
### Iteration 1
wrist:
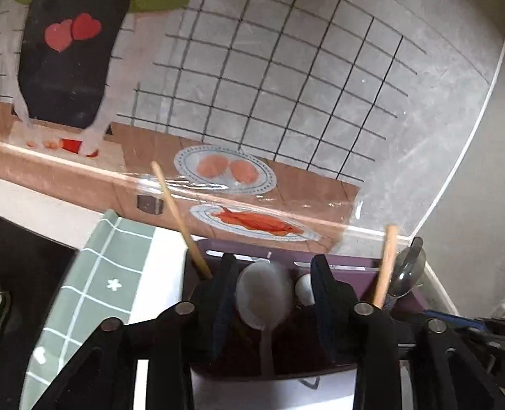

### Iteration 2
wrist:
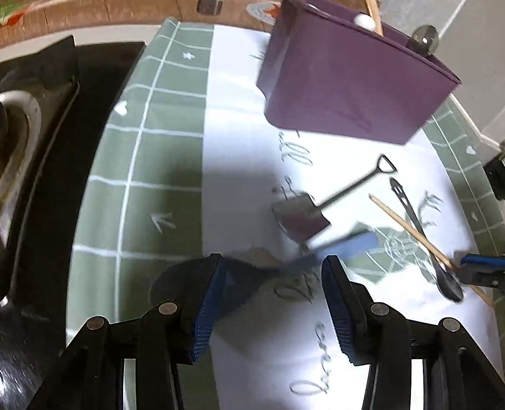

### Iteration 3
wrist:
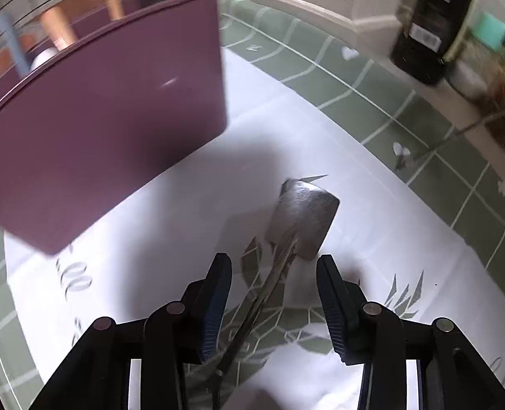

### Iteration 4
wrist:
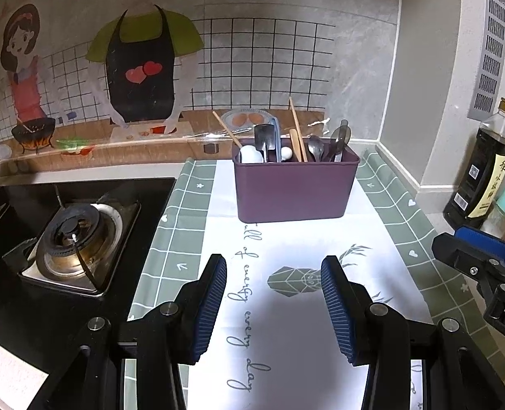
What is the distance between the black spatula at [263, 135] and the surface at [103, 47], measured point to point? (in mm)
410
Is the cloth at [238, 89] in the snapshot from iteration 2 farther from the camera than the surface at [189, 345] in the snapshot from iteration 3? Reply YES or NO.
YES
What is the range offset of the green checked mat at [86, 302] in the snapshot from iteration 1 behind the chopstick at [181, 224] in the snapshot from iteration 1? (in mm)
40
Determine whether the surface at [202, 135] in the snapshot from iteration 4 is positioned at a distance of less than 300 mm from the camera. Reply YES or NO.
NO
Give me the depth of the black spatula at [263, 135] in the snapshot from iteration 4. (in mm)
380
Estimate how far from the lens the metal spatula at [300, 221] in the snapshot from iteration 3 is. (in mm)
149
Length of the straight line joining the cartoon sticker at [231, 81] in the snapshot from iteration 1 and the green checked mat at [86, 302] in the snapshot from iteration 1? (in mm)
249
